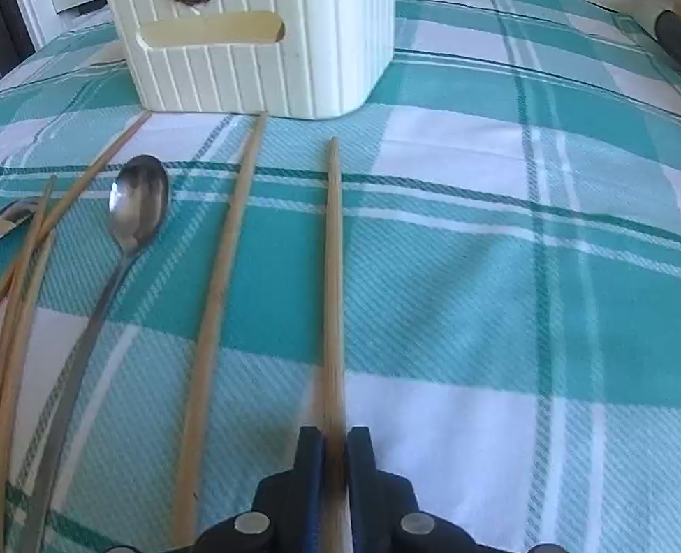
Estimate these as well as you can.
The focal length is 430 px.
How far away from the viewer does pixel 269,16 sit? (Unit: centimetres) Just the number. 18.5
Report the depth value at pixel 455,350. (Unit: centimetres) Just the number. 14.1
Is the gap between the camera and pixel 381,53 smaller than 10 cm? no
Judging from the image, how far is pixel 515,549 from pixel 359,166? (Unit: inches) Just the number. 6.8
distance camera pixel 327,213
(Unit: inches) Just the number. 7.2
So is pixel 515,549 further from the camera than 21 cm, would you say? no
